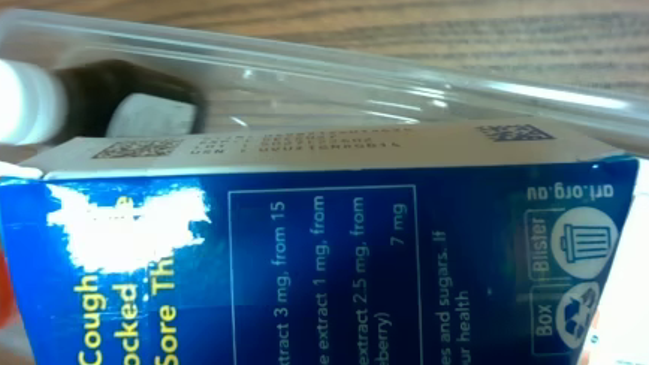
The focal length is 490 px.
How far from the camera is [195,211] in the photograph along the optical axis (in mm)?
58

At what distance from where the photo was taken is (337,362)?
0.061 m

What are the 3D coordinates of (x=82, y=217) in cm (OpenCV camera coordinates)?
(-2.9, 0.4, 5.8)

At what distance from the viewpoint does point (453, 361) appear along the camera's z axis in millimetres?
62

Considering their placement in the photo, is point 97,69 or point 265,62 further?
point 265,62

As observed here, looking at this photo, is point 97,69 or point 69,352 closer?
point 69,352

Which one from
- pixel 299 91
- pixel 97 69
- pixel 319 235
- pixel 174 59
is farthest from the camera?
pixel 174 59

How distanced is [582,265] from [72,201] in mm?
63

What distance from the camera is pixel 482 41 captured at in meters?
0.233

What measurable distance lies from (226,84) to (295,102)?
42mm

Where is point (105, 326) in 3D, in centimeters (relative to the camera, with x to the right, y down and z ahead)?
(-2.7, 1.8, 6.0)

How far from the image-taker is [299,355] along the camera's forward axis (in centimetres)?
6.1

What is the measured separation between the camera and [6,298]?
150 millimetres

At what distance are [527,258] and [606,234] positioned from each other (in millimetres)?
10

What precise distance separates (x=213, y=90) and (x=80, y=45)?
0.317ft

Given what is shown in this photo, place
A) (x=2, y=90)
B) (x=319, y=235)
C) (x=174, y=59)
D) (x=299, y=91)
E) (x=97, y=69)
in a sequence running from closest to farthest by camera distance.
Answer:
1. (x=319, y=235)
2. (x=2, y=90)
3. (x=97, y=69)
4. (x=299, y=91)
5. (x=174, y=59)

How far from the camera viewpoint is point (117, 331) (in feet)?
0.197

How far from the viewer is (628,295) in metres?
0.175

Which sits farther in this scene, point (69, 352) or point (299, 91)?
point (299, 91)

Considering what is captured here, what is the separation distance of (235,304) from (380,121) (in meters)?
0.197

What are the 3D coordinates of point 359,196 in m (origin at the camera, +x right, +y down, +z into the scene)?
(0.004, 0.002, 0.059)

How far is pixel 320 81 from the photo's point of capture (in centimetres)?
25.4
